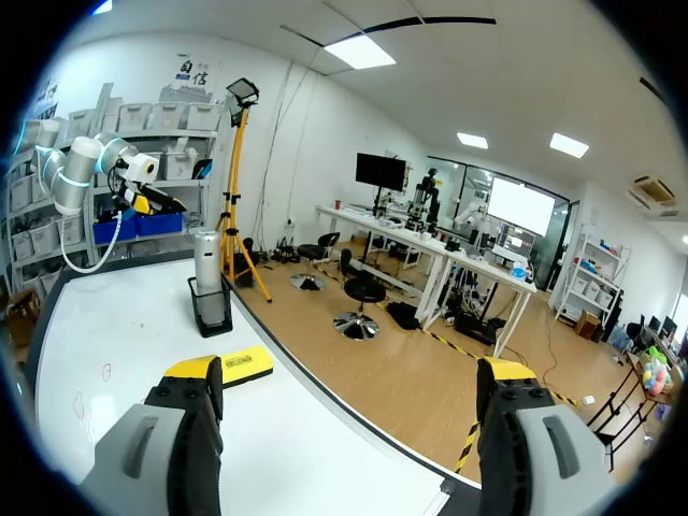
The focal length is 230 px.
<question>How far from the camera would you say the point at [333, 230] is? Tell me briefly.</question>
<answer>2.88 m.</answer>
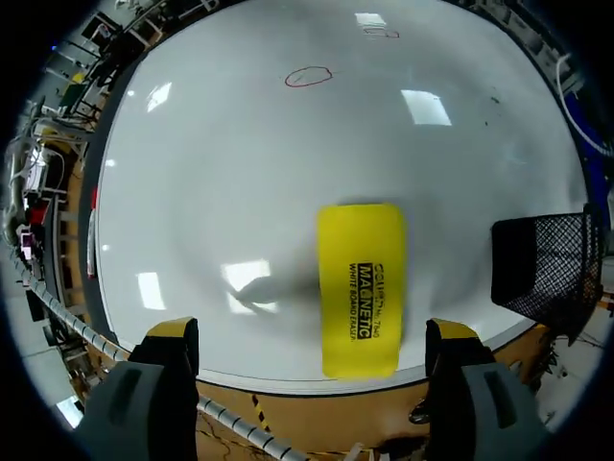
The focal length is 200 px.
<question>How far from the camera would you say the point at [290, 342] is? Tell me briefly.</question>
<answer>0.14 m.</answer>
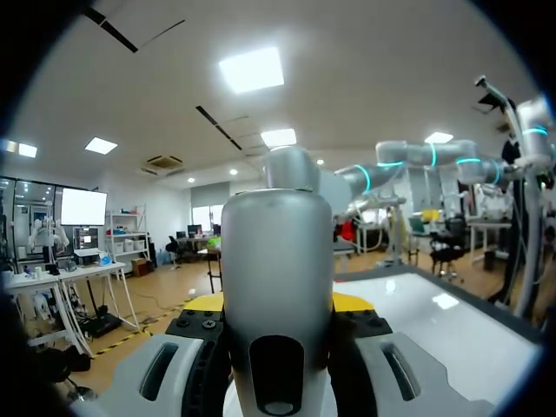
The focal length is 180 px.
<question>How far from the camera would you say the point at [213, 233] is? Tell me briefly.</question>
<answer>5.27 m.</answer>
